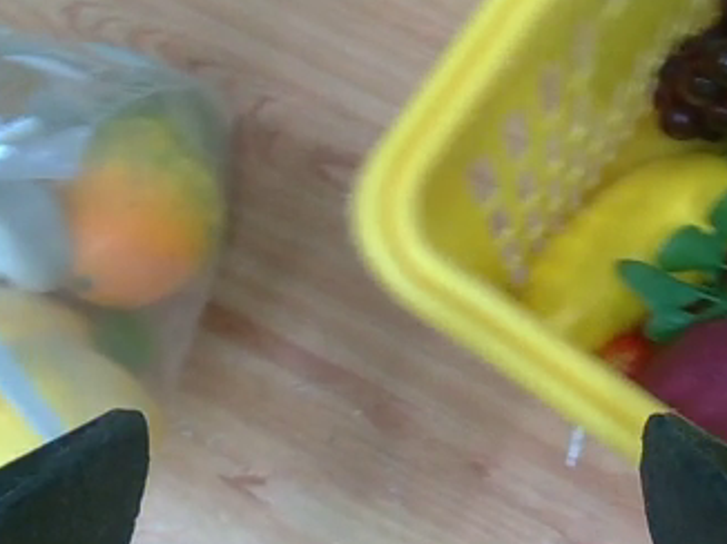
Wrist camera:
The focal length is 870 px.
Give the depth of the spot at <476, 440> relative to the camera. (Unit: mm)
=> 403mm
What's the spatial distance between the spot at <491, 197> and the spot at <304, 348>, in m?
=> 0.195m
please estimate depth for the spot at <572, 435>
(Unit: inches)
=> 15.7in
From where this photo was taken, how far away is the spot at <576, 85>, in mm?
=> 253mm
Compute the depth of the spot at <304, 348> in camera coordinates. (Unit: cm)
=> 42.1cm
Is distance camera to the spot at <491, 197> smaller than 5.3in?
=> No
